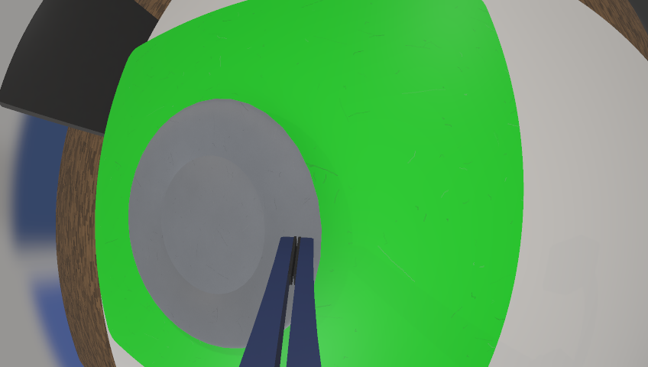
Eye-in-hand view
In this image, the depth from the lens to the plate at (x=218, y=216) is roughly fifteen centimetres.
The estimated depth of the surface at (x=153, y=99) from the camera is nineteen centimetres.
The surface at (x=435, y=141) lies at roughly thirteen centimetres from the camera.
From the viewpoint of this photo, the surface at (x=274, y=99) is fifteen centimetres away.
